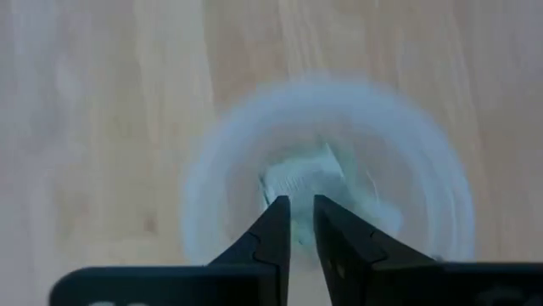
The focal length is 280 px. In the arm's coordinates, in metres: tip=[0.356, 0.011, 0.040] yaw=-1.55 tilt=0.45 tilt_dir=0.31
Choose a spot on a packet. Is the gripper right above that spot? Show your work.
Packet: pixel (302, 177)
Going straight down, the gripper lands at: (302, 197)
Gap right in the image ≈ 0.000 m
Gap up in the image ≈ 0.011 m
Image right, in the arm's axes = (cos(yaw), sin(yaw)) = (cos(-1.55), sin(-1.55)) = (0.021, -1.000)
Image up, in the arm's axes = (-sin(yaw), cos(yaw)) = (1.000, 0.021)
Move = gap right × image right + gap up × image up = 0.000 × (0.021, -1.000) + 0.011 × (1.000, 0.021) = (0.011, 0.000) m
Target = tip + move = (0.356, 0.011) + (0.011, 0.000) = (0.367, 0.011) m
Length of the move = √(0.011² + 0.000²) = 0.011 m
Lined up (within 0.02 m)? 0.011 < 0.02, so yes
